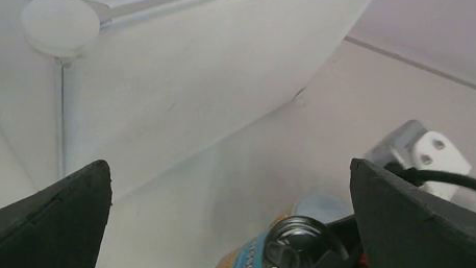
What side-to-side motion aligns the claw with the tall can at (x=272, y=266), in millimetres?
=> 30 millimetres right
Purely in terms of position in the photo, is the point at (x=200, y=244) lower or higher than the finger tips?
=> lower
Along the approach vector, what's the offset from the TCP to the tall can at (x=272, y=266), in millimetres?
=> 30 millimetres
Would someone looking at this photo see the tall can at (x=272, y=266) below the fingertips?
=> yes
